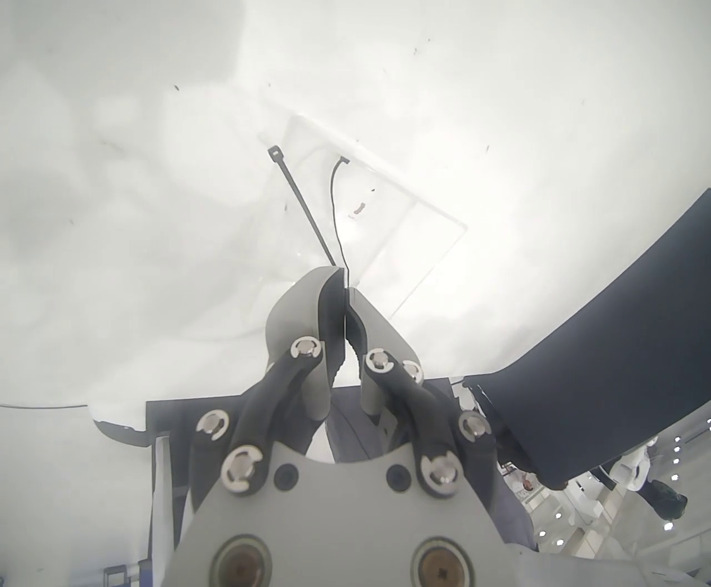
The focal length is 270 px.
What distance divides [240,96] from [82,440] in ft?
6.04

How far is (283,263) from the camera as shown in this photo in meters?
0.17

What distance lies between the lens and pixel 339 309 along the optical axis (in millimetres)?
124

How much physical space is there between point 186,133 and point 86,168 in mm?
43

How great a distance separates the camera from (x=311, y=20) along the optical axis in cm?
9.5

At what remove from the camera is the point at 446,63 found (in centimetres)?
12.1

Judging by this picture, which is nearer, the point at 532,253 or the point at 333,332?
the point at 333,332

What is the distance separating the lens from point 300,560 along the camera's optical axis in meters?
0.04

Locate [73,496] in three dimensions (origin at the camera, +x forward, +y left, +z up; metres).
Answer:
(1.415, 1.638, -1.214)

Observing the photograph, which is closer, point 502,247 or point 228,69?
point 228,69

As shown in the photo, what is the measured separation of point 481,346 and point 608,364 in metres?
0.42

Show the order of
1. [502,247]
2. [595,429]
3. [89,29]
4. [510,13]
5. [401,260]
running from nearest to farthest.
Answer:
[89,29] → [510,13] → [401,260] → [502,247] → [595,429]

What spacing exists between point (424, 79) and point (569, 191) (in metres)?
0.18

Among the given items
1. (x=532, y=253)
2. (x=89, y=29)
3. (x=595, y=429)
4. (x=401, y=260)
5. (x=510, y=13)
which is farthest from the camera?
(x=595, y=429)

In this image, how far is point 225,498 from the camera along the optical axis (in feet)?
0.17

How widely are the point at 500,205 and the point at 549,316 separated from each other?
329 mm

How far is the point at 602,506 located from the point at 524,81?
19.356ft

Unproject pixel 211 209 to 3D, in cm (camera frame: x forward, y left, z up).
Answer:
(12.9, 6.6, 4.2)

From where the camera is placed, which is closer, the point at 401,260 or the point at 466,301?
the point at 401,260

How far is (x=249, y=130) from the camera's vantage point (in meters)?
0.11

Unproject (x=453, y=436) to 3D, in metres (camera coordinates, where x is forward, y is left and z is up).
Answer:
(0.071, -0.029, -0.038)

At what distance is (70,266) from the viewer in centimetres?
12.1

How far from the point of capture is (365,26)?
0.10 metres
